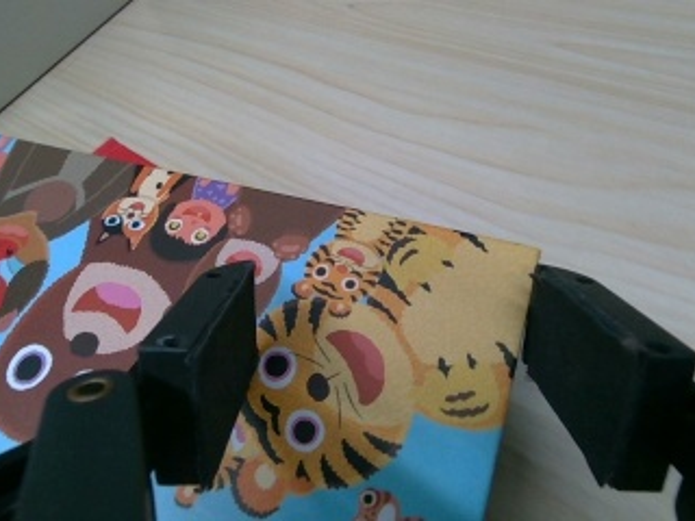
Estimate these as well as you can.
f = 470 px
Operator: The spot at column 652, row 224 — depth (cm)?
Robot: 14.2
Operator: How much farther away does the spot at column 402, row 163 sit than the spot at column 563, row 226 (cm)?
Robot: 2.5
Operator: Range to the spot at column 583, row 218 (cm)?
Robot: 14.7
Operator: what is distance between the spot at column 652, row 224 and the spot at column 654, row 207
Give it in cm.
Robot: 0.7
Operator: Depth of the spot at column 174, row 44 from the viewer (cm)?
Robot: 24.0
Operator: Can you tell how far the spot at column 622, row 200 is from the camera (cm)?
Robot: 14.8
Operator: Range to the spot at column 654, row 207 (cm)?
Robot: 14.5
